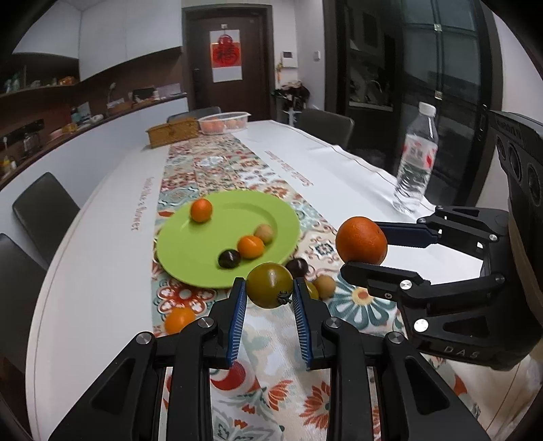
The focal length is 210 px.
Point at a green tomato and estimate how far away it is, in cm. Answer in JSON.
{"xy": [269, 285], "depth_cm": 11.1}
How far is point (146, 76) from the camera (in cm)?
137.6
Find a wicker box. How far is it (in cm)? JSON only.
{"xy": [172, 132], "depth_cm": 85.8}
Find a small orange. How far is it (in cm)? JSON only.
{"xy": [179, 320], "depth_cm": 18.8}
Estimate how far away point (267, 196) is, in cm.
37.9
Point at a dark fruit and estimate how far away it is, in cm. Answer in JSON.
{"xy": [297, 266], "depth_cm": 24.8}
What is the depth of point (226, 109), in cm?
210.6
